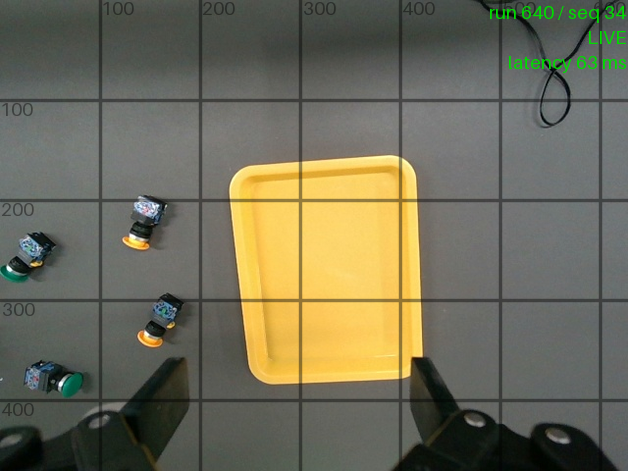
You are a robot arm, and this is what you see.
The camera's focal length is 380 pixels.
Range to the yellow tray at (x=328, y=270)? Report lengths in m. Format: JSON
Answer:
{"estimate_m": 0.580}
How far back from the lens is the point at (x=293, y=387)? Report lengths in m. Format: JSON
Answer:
{"estimate_m": 0.617}
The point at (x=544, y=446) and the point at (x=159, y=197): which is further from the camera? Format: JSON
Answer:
{"estimate": "point at (x=159, y=197)"}
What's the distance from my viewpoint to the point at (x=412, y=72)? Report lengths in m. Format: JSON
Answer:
{"estimate_m": 0.534}
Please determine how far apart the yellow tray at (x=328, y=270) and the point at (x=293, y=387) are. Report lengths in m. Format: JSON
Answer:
{"estimate_m": 0.205}
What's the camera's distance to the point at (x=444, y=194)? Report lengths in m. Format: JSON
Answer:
{"estimate_m": 0.556}
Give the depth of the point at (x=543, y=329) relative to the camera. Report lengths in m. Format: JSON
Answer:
{"estimate_m": 0.577}
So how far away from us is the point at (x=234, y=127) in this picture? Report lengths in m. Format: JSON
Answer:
{"estimate_m": 0.560}
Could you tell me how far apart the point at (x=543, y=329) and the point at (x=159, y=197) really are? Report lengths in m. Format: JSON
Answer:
{"estimate_m": 0.624}
